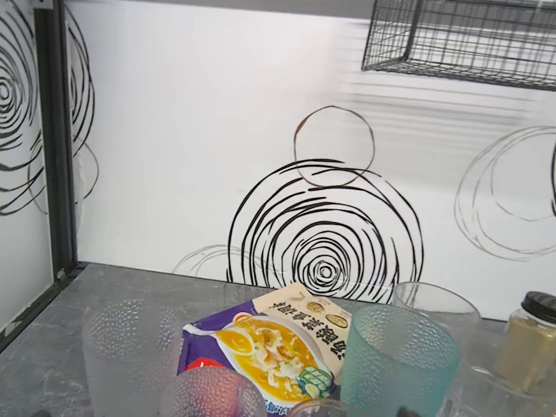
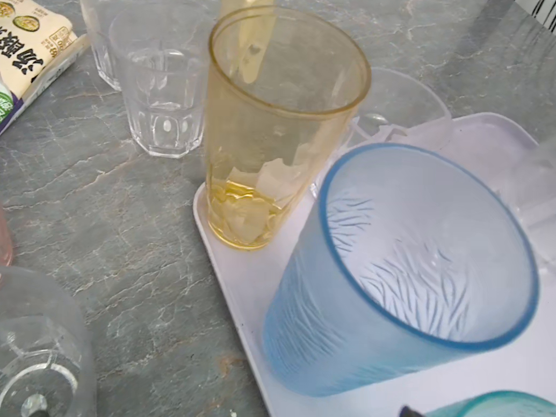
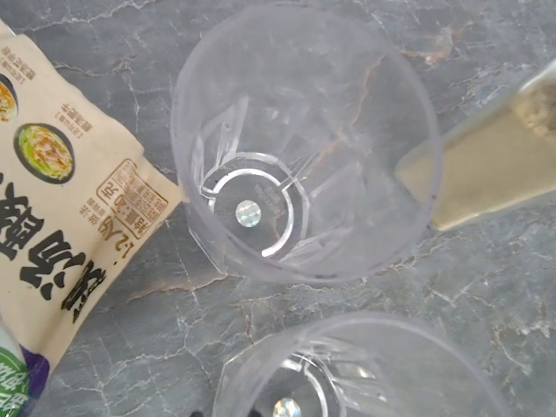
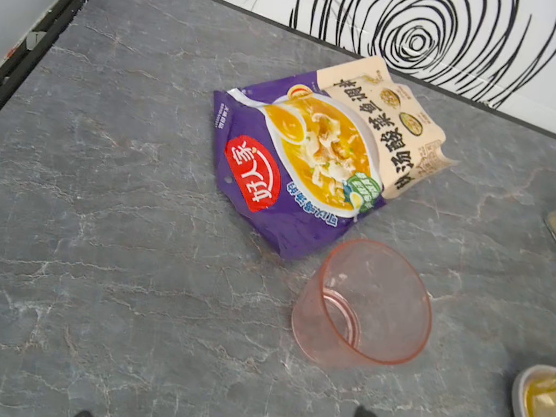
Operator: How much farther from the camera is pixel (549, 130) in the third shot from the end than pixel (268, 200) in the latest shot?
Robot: 151 millimetres
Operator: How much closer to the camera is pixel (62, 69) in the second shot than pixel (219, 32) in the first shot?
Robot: 204 millimetres
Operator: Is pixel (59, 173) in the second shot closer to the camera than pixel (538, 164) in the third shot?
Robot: No
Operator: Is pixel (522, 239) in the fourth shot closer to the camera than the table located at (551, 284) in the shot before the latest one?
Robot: No
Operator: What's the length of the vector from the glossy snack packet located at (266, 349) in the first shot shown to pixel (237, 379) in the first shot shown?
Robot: 128 millimetres
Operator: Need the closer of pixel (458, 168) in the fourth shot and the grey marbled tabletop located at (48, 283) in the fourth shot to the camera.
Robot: The grey marbled tabletop located at (48, 283) in the fourth shot
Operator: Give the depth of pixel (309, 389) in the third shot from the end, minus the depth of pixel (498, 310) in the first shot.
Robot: -427 millimetres
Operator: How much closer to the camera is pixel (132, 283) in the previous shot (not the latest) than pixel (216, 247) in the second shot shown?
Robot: 108 millimetres
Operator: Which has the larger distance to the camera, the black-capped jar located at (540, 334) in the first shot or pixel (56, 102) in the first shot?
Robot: Pixel (56, 102) in the first shot
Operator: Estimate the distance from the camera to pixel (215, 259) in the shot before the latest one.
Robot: 180 millimetres
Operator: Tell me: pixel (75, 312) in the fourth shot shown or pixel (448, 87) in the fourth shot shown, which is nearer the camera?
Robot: Pixel (75, 312) in the fourth shot shown
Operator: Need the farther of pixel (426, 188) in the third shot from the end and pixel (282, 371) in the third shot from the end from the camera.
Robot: Pixel (282, 371) in the third shot from the end
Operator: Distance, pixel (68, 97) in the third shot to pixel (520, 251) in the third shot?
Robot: 255 millimetres
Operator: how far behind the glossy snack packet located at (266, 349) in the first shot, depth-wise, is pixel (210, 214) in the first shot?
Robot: 187 millimetres
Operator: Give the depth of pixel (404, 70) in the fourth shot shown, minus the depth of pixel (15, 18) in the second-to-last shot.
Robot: 344 millimetres
